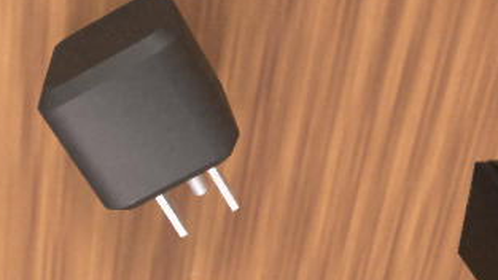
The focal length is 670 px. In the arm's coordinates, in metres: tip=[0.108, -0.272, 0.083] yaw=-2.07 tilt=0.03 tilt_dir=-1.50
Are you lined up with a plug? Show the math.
Plug: at (141, 107)
Spot straight below the gripper: (136, 145)
Error right in the picture: about 0.000 m
Error up in the picture: about 0.008 m
Picture right, in the arm's axes = (cos(yaw), sin(yaw)) = (cos(-2.07), sin(-2.07)) = (-0.479, -0.878)
Picture up, in the arm's axes = (-sin(yaw), cos(yaw)) = (0.878, -0.479)
Move = error right * picture right + error up * picture up = 0.000 * (-0.479, -0.878) + 0.008 * (0.878, -0.479) = (0.007, -0.004) m
Target = tip + move = (0.108, -0.272) + (0.007, -0.004) = (0.115, -0.276) m
Length of the move = sqrt(0.007^2 + (-0.004)^2) = 0.008 m
Lined up (within 0.02 m)? 0.008 < 0.02, so yes
